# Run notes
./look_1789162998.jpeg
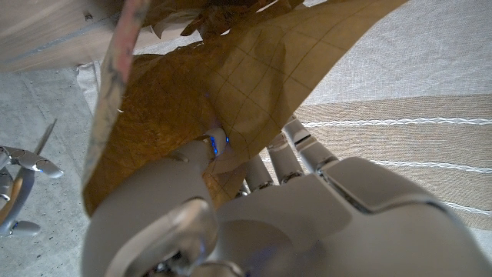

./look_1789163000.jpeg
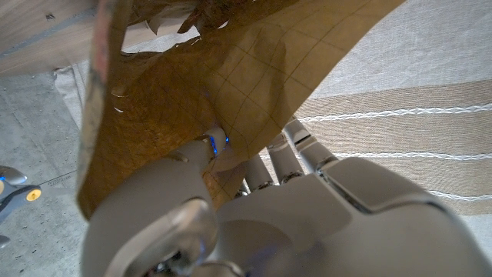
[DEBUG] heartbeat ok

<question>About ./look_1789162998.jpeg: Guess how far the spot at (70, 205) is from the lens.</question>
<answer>29 inches</answer>
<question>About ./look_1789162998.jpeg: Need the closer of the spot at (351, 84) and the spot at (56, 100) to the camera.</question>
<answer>the spot at (351, 84)</answer>
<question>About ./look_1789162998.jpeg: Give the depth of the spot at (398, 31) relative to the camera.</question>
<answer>14 inches</answer>
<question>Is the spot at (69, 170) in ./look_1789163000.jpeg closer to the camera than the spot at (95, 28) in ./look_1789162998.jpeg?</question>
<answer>no</answer>
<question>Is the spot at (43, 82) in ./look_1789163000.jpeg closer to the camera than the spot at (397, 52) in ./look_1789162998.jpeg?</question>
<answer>no</answer>
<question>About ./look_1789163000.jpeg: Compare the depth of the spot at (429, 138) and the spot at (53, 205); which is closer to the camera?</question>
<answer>the spot at (429, 138)</answer>
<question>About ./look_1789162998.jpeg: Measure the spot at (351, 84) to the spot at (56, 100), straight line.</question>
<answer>42 inches</answer>
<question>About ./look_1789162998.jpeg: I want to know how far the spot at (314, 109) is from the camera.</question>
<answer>19 inches</answer>
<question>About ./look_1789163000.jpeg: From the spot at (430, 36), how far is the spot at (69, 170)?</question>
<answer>50 inches</answer>
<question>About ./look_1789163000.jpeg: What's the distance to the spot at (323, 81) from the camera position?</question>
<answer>17 inches</answer>
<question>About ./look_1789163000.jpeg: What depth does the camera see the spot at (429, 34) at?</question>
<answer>14 inches</answer>
